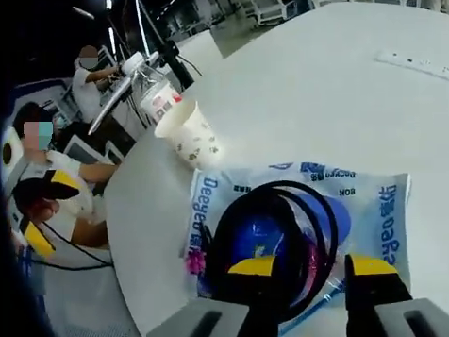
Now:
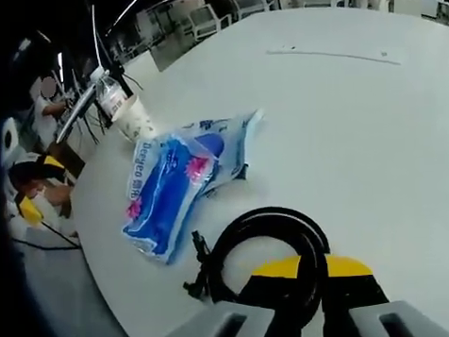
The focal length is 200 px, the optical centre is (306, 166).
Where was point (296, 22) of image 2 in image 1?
[392, 21]
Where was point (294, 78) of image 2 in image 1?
[429, 115]
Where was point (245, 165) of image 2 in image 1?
hidden
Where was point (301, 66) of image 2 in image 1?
[430, 94]
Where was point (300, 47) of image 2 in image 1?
[416, 61]
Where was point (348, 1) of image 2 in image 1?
[420, 0]
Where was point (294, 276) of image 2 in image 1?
on the gripper
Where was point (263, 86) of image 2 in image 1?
[390, 117]
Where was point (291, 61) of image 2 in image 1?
[415, 83]
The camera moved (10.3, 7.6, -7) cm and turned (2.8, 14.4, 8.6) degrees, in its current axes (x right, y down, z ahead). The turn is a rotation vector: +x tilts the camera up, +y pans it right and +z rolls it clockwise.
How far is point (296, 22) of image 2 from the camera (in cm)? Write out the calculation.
In image 1: (392, 21)
Lens distortion: too large to triangulate
Depth by eye ≈ 55.4 cm
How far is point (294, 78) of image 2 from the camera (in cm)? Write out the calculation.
In image 1: (429, 115)
Lens distortion: too large to triangulate
Depth by eye ≈ 30.6 cm
